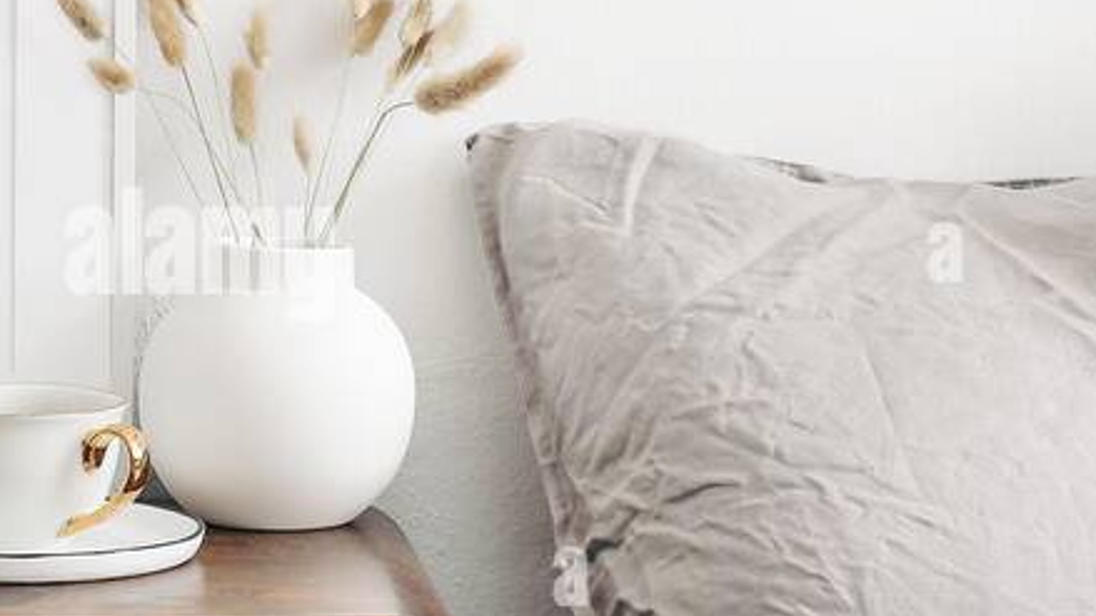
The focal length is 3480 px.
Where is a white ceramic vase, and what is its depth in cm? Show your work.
Location: (275, 390)
Edges: (275, 527), (278, 248)
Size in the image = √((278 − 275)² + (527 − 248)²) = 279 px
True size ≈ 13.1 cm
Depth = focal length × true size ÷ size in the image = 3480 × 13.1 ÷ 279 = 163.4 cm
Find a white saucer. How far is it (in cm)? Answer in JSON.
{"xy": [66, 562], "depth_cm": 151.5}
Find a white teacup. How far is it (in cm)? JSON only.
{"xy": [16, 462], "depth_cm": 150.9}
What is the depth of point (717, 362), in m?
1.576
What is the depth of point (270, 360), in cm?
162.5
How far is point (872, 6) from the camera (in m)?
1.778
